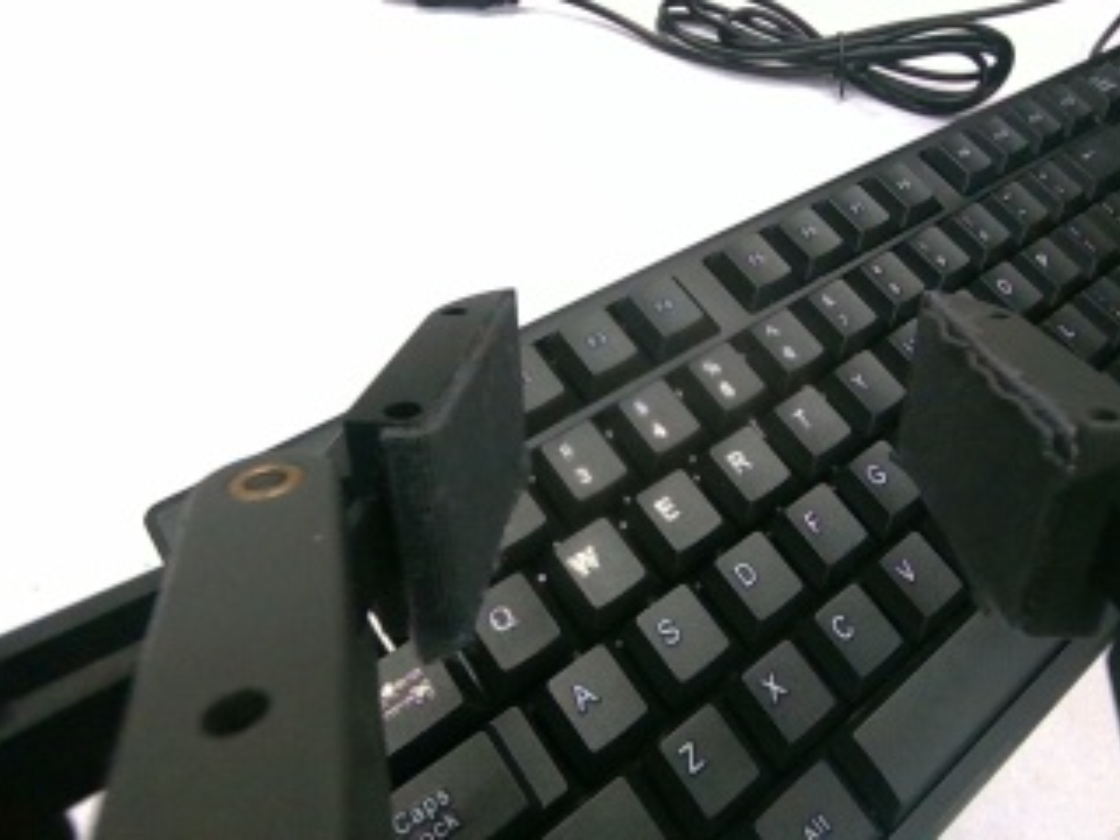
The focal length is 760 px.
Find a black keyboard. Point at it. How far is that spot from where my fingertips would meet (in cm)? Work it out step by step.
Where the fingertips would meet: pixel (698, 387), depth ~ 10.8 cm
Black keyboard: pixel (740, 673), depth ~ 13.6 cm
Forward = object depth - fingertip depth = 13.6 - 10.8 = 2.8 cm
Right of the fingertips ~ 0.9 cm
Down from the fingertips ~ 5.0 cm
Straight-line distance = sqrt(forward**2 + right**2 + down**2) = sqrt(2.8**2 + 0.9**2 + 5.0**2) = 5.8 cm
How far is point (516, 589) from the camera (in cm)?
13.5
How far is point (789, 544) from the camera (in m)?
0.15
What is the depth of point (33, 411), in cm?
15.5
